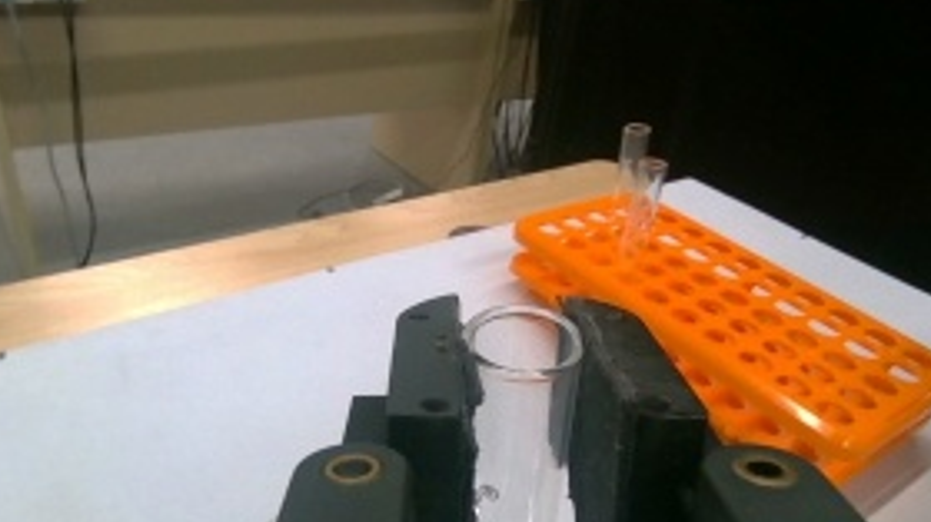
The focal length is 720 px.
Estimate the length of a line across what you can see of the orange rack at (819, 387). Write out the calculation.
True size ≈ 24.0 cm
Edges: (520, 227), (906, 436)
Size in pixels = √((906 - 520)² + (436 - 227)²) = 439 px
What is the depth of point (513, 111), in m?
1.921
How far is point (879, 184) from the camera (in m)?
1.085
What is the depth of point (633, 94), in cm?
144.6
